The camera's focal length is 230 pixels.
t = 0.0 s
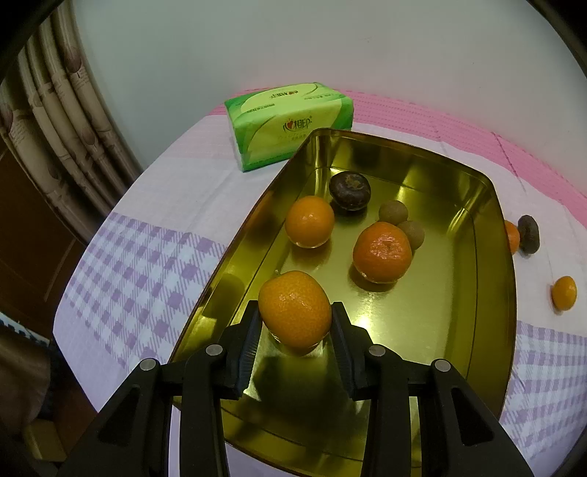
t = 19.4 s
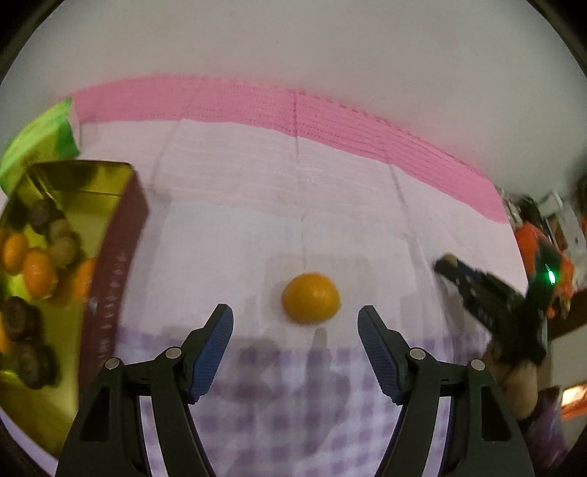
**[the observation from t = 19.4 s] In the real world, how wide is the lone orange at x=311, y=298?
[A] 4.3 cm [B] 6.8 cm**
[A]

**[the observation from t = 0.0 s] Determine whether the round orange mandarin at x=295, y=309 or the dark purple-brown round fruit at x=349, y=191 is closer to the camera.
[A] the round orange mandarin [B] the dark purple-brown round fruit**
[A]

